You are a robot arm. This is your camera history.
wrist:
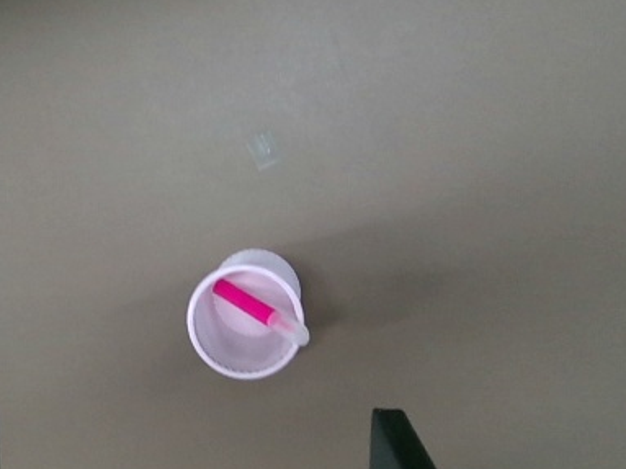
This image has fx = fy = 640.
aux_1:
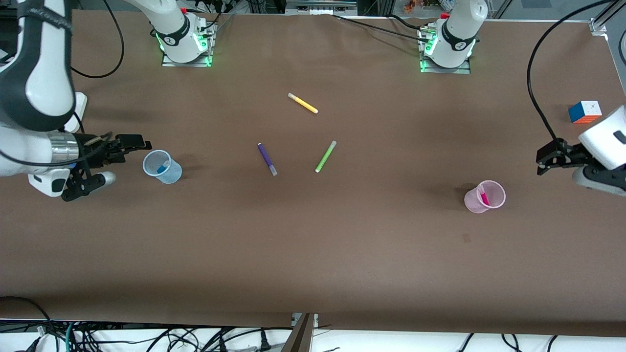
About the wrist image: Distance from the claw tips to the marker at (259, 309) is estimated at 35.5 cm.
